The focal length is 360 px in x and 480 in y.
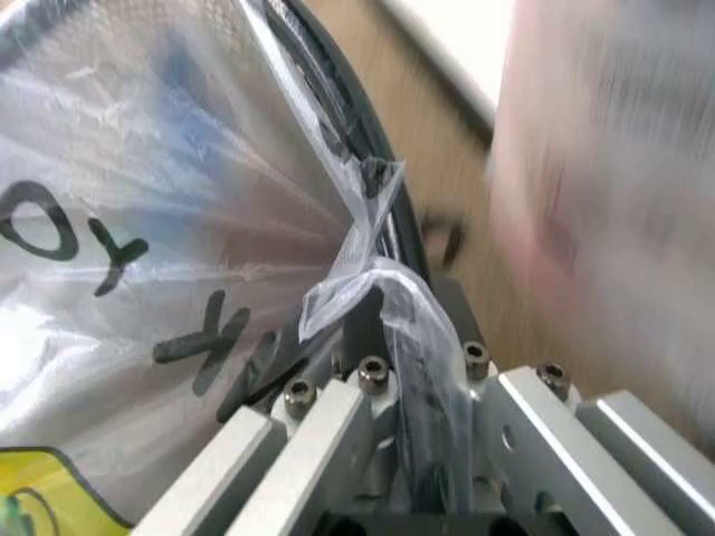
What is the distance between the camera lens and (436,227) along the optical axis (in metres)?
0.44

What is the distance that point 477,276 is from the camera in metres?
0.40

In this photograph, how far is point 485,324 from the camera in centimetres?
38.1

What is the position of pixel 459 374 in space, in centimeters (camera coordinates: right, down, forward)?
(2.7, 2.0, 9.4)

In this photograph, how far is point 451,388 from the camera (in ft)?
0.31

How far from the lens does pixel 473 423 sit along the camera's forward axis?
0.09 metres

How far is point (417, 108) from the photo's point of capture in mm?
512

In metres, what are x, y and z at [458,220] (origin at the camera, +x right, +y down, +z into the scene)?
(0.123, -0.047, 0.428)

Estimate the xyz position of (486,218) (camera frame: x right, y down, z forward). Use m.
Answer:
(0.152, -0.047, 0.417)

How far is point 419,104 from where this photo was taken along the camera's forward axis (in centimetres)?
51.3

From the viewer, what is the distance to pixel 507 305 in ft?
1.24

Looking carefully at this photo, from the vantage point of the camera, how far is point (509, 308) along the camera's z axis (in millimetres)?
377
